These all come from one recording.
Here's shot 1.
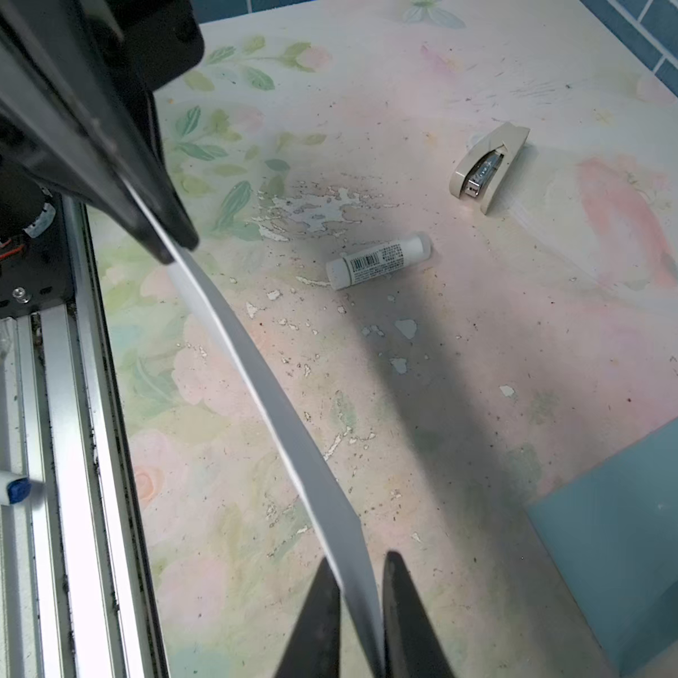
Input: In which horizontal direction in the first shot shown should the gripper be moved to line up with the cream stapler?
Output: right
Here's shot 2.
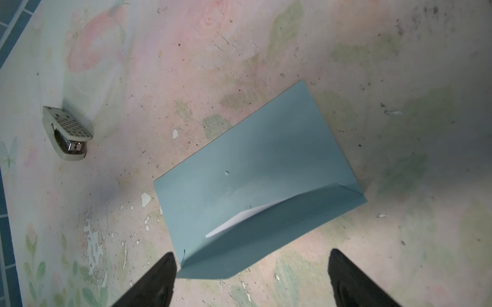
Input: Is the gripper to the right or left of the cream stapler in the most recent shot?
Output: right
